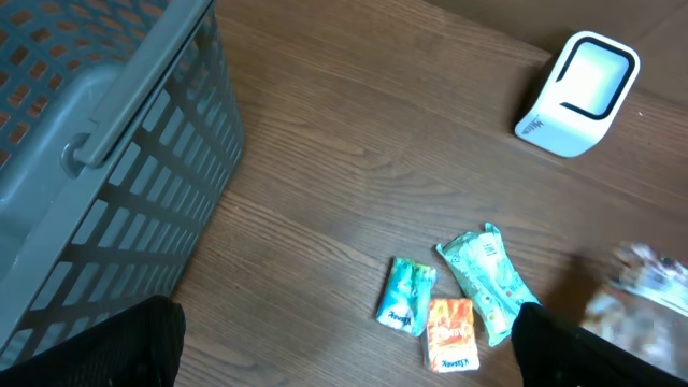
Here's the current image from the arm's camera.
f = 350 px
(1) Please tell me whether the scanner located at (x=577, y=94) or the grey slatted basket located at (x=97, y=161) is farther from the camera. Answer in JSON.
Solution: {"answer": "scanner"}
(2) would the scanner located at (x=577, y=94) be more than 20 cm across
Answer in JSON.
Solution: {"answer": false}
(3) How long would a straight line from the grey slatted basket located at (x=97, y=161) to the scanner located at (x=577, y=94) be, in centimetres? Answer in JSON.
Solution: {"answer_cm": 47.5}
